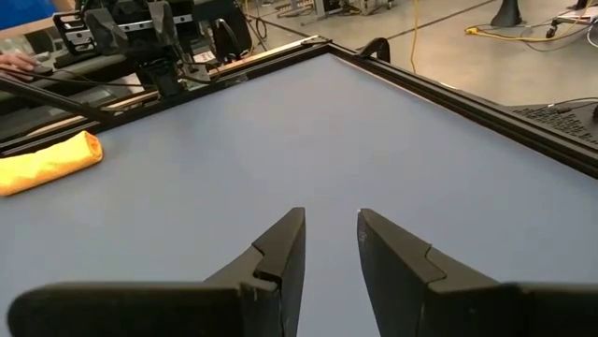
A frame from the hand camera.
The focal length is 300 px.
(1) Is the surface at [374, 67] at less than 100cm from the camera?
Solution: Yes
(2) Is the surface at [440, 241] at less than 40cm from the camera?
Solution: Yes
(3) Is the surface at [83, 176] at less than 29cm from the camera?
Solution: No
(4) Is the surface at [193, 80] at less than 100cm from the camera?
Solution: Yes
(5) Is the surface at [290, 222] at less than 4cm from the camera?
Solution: No
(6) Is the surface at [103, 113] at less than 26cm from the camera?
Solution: No
